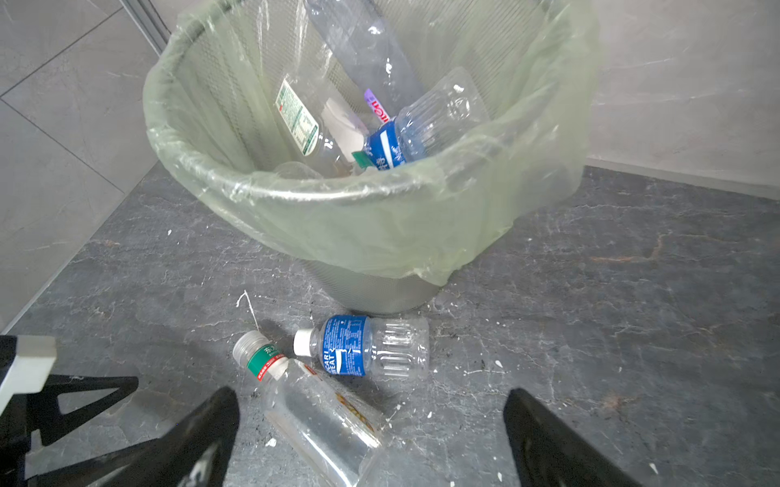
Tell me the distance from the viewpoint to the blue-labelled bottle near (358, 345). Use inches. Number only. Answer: 12
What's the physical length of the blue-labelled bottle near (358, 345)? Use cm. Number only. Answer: 16
